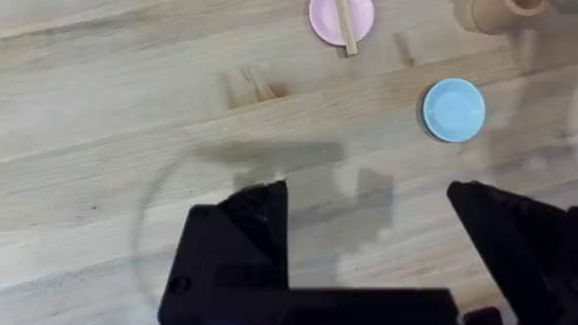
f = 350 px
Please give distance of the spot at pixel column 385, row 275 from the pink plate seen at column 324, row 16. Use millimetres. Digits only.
325
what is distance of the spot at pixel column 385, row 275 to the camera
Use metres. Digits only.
0.43
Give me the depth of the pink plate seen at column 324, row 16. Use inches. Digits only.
17
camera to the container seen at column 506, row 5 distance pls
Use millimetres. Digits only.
400
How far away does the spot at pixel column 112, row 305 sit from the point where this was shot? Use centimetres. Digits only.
40
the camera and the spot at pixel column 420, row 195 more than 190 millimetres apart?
yes
